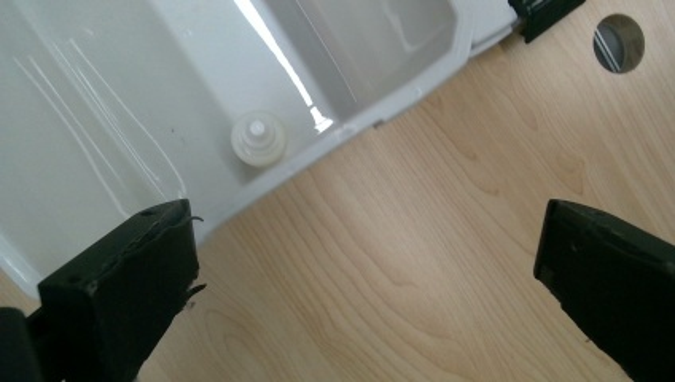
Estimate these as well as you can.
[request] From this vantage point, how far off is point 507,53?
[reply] 268 mm.
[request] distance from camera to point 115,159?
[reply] 222 mm.
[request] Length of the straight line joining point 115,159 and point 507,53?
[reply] 293 mm.
